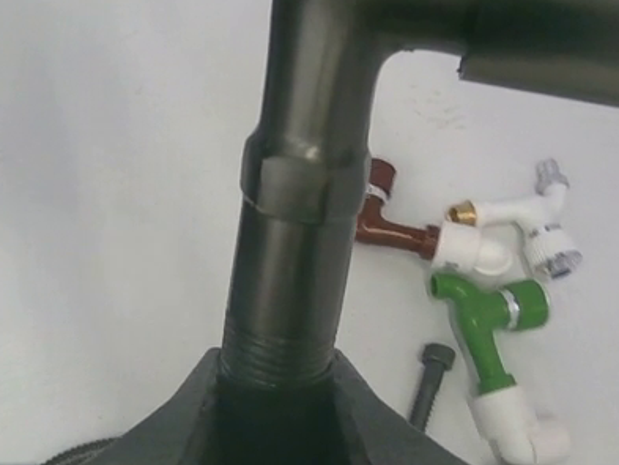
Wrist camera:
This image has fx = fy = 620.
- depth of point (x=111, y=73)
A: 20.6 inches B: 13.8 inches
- A
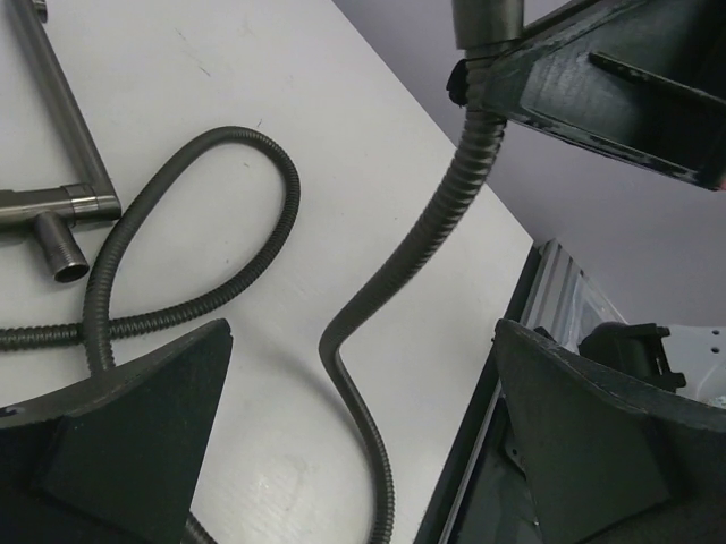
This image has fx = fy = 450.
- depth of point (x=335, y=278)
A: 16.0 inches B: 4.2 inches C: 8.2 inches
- A
